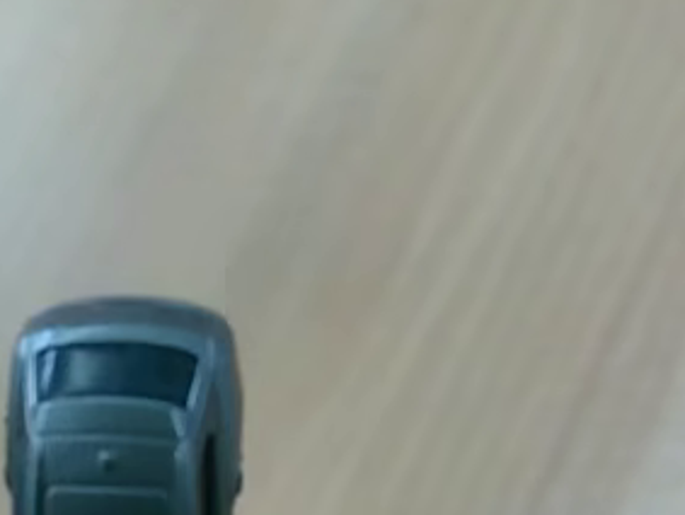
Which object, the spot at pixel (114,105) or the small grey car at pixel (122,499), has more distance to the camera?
spot at pixel (114,105)
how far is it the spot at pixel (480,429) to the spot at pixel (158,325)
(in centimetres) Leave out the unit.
16.9
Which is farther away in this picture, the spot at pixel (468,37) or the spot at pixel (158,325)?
spot at pixel (468,37)
